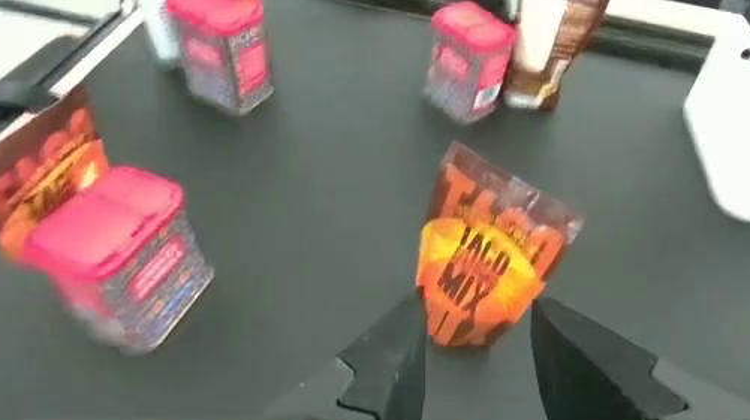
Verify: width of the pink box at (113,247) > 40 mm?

yep

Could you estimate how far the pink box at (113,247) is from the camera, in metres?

0.230 m

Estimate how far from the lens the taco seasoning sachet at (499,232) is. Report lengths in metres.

0.256 m

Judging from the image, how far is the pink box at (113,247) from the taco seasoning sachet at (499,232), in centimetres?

19.0 cm

